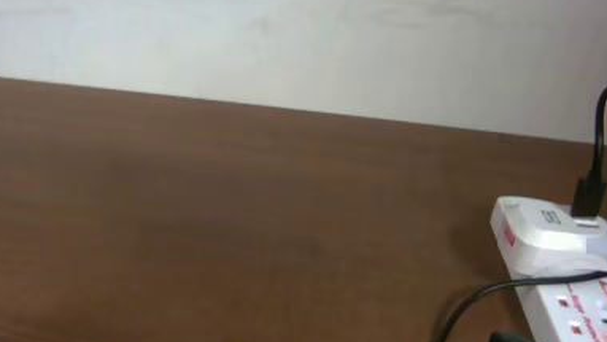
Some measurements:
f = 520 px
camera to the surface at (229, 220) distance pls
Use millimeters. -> about 419mm
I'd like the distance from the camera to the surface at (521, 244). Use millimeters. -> about 357mm
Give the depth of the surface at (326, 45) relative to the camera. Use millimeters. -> about 589mm
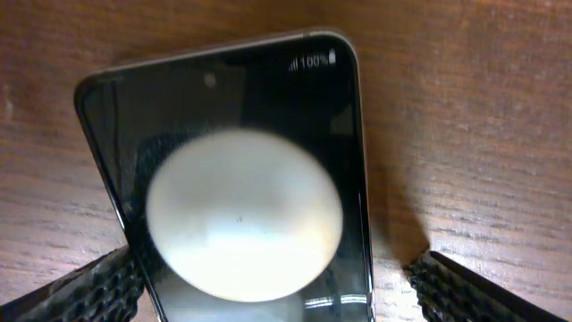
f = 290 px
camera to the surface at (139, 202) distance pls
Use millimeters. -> about 78mm
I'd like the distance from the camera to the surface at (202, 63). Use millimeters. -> about 67mm
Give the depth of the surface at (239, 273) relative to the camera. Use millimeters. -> about 77mm
